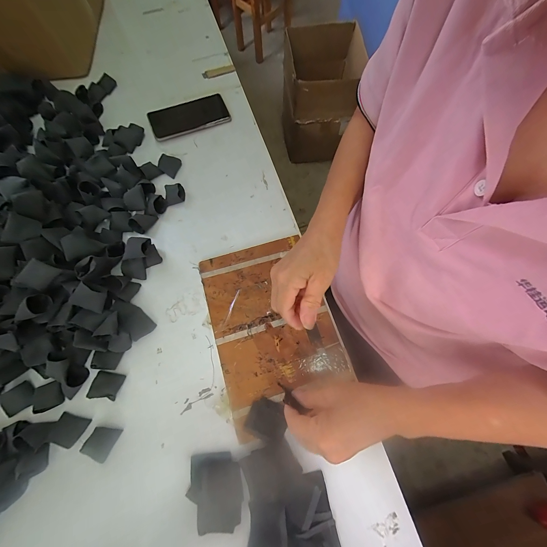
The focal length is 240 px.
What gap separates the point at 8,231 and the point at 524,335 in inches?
23.37

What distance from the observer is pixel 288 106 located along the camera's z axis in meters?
1.15

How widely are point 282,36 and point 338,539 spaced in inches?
99.81

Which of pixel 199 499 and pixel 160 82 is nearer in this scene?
pixel 199 499

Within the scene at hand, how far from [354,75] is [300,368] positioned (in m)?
1.49

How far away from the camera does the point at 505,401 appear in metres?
0.22

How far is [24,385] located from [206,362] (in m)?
0.27

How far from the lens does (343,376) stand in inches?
13.40

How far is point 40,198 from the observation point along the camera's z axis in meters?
0.37

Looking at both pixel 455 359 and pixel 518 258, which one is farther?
pixel 455 359

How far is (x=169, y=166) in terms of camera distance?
0.47 meters

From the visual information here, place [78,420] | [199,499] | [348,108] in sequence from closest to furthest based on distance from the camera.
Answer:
1. [199,499]
2. [78,420]
3. [348,108]

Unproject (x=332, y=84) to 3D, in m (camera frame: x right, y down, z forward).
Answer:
(0.261, -0.831, 1.053)

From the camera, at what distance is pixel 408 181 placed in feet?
0.76

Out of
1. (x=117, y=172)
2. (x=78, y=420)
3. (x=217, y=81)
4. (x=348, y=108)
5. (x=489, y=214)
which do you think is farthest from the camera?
(x=348, y=108)

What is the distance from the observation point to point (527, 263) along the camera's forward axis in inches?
6.78

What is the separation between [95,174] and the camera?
0.44 metres

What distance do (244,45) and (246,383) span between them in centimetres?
210.9

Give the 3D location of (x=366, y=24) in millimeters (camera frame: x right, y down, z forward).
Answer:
(436, -1174, 1127)

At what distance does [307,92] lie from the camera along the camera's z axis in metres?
1.07

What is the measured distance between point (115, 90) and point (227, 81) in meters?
0.25

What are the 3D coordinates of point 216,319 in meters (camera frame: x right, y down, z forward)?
(-0.088, 0.072, 0.371)
